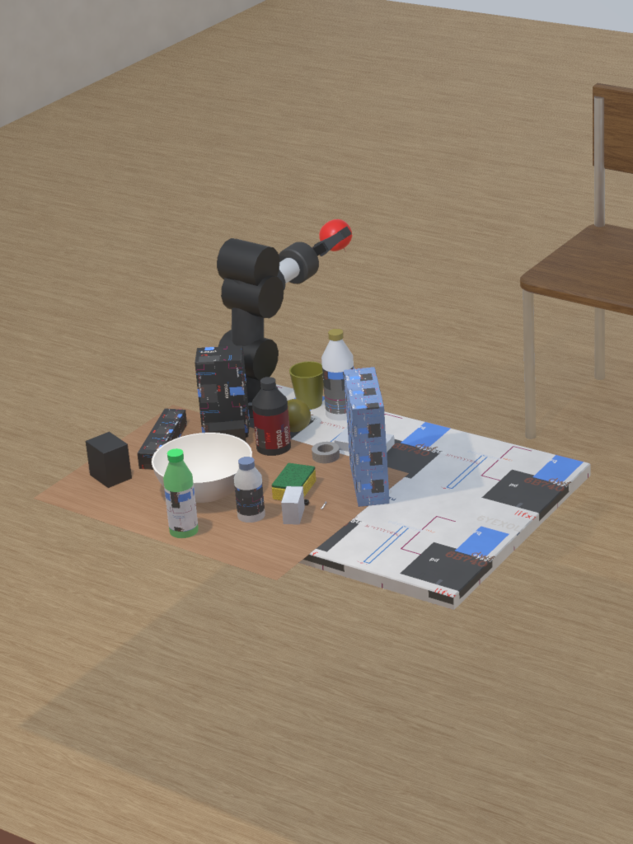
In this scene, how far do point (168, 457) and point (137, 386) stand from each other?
2124mm

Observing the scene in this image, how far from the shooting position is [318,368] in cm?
430.7

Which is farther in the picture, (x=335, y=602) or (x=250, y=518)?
(x=335, y=602)

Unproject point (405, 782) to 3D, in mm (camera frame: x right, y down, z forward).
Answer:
(184, 741, 4297)

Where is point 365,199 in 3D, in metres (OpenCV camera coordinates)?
(0.165, -0.749, 7.027)

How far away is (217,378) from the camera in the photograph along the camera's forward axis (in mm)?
4148

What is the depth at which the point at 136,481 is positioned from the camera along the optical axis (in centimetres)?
408.4

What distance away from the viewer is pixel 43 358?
20.098 ft

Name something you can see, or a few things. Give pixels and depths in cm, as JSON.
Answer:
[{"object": "box", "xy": [161, 435], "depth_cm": 416.6}]

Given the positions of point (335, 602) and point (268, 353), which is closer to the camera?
point (268, 353)

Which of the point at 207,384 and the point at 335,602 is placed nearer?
the point at 207,384

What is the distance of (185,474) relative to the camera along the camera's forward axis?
12.587 feet

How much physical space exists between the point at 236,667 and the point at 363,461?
966 mm

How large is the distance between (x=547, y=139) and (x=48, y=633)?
3271 mm

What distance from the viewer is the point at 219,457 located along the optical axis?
4083mm

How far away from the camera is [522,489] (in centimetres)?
396.1

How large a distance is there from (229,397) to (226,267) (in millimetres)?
261

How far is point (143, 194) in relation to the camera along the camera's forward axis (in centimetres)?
718.8
